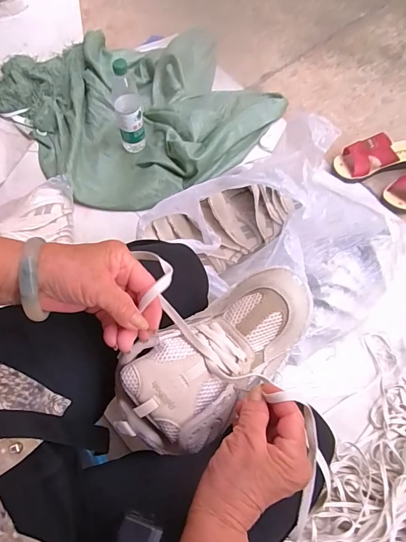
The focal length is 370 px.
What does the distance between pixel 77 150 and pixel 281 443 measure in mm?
933

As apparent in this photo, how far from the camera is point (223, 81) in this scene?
1.142 meters

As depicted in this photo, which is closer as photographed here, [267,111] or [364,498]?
[364,498]

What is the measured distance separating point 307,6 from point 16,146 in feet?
3.336

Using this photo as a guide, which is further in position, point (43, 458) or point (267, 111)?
point (267, 111)

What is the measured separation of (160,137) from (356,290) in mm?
623

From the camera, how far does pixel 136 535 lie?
22.9 centimetres

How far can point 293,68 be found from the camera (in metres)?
1.227

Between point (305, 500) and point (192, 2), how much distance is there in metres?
1.430

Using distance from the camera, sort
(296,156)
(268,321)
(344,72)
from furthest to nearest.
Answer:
(344,72)
(296,156)
(268,321)

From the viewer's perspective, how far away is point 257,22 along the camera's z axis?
128.0cm

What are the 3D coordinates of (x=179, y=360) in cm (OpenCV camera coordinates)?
(-2.3, 8.4, 32.8)

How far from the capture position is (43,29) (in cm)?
129.6

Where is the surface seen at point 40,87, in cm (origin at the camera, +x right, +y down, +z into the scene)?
(-46.1, -49.3, 107.6)

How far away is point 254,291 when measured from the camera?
357 millimetres

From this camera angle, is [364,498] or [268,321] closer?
[268,321]

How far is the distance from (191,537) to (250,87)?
1.164 m

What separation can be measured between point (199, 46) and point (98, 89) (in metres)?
0.316

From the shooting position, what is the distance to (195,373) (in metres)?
0.328

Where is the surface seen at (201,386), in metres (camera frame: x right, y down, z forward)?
(-0.004, 0.108, 0.329)

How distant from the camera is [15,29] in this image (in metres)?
1.279

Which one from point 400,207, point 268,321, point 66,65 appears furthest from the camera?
point 66,65

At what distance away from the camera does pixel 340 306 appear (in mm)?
664
